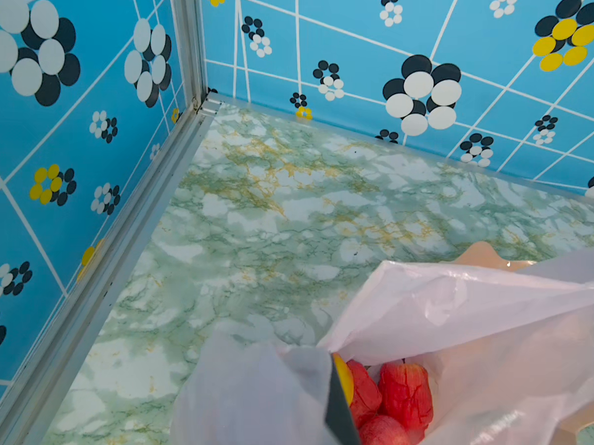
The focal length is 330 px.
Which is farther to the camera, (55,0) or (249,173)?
(249,173)

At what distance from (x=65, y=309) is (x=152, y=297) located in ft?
0.41

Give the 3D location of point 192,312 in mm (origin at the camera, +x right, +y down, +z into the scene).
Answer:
(-142, 112, 486)

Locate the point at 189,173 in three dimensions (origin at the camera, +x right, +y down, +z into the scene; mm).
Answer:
(-187, -86, 594)

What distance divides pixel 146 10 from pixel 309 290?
0.47 meters

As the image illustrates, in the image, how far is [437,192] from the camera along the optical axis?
0.65 m

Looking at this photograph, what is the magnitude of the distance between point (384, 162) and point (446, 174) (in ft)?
0.44

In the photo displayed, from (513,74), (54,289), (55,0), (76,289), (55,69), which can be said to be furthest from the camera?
(513,74)

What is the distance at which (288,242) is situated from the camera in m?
0.56

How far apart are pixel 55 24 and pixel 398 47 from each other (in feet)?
1.65

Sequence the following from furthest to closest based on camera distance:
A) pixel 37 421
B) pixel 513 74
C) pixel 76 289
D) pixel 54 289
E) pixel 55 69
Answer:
1. pixel 513 74
2. pixel 76 289
3. pixel 54 289
4. pixel 37 421
5. pixel 55 69

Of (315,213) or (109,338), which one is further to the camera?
(315,213)

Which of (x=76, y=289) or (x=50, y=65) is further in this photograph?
(x=76, y=289)

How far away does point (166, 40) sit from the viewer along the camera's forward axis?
564mm

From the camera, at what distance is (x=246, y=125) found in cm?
66.6

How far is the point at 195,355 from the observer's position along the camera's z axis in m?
0.46

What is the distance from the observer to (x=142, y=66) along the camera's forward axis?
521 mm

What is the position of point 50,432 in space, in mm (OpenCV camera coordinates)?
(-268, 210, 410)

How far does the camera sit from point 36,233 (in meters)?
0.42

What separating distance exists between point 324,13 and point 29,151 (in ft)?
1.52

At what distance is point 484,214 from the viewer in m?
0.64

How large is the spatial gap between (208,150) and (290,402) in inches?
23.36

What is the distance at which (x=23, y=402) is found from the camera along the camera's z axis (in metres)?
0.44
